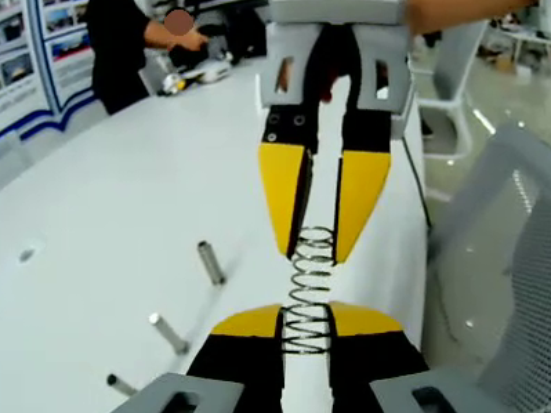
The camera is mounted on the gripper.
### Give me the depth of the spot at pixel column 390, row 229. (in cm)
33.9 cm.

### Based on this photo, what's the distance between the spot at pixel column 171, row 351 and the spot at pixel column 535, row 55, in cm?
598.9 cm.

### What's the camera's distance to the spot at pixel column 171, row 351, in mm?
251 mm.

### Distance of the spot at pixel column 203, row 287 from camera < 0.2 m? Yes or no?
No.

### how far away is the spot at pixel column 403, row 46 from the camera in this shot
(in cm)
12.7 cm.

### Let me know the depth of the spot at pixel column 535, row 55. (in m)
3.048 m.

